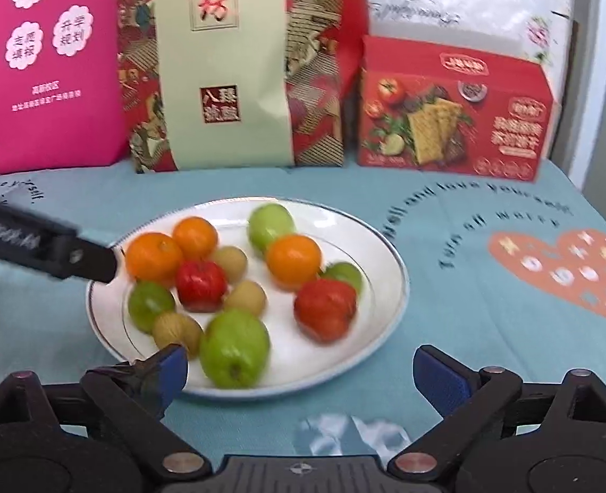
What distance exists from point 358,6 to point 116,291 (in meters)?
0.374

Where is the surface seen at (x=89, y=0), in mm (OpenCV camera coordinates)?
(-272, -314, 381)

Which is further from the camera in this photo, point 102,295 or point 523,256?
point 523,256

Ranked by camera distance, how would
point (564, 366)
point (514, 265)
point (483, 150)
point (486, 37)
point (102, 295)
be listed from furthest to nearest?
point (486, 37) > point (483, 150) > point (514, 265) > point (102, 295) > point (564, 366)

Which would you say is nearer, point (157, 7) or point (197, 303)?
point (197, 303)

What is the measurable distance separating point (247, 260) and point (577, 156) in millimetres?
580

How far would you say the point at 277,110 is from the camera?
0.387 m

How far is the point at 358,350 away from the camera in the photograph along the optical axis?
0.194 metres

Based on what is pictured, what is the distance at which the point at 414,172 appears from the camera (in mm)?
422

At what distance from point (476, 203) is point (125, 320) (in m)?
0.328

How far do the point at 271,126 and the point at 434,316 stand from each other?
25.6cm

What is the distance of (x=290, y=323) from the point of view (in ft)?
0.759

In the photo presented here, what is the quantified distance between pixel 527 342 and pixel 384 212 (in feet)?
0.581

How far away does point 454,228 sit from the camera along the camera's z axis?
0.333 metres

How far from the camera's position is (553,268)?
27.7 cm

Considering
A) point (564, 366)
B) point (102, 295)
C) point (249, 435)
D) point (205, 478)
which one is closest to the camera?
point (205, 478)

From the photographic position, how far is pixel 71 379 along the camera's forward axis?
0.184m

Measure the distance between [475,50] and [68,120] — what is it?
0.506 m

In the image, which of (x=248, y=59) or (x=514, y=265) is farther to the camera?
(x=248, y=59)

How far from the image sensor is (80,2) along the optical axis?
0.382 metres

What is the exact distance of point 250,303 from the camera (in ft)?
0.711

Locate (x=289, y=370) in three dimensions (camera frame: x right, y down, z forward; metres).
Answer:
(-0.006, 0.062, 0.192)

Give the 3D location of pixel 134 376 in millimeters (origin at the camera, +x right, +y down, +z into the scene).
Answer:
(-40, 31, 86)
